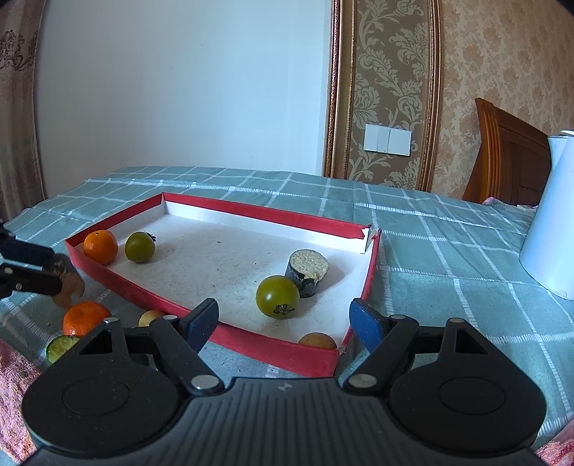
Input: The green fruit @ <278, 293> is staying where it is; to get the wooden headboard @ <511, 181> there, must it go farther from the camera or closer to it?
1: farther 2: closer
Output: 2
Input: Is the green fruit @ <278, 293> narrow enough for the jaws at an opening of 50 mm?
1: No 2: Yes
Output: 2
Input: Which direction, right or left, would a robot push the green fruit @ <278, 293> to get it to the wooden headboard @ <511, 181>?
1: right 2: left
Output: 1
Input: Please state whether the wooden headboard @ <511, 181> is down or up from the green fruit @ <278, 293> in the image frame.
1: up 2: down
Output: 1
